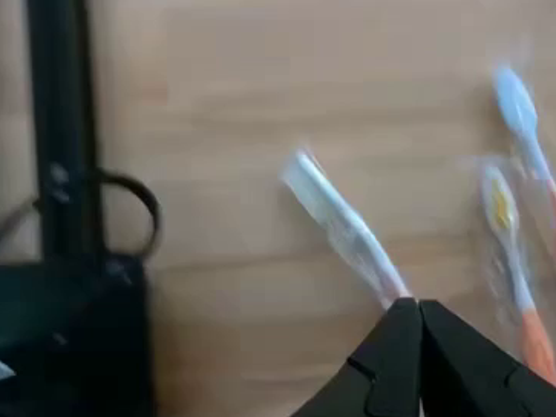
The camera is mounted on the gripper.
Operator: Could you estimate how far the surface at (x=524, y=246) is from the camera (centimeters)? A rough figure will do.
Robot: 21
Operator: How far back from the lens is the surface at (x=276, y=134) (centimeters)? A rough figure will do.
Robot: 24
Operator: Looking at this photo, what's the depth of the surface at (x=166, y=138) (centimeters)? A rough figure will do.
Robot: 25
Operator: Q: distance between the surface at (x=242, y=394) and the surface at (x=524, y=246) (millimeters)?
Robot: 148
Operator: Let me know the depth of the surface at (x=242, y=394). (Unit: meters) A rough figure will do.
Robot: 0.23
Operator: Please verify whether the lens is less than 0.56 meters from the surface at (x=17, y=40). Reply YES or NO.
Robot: YES
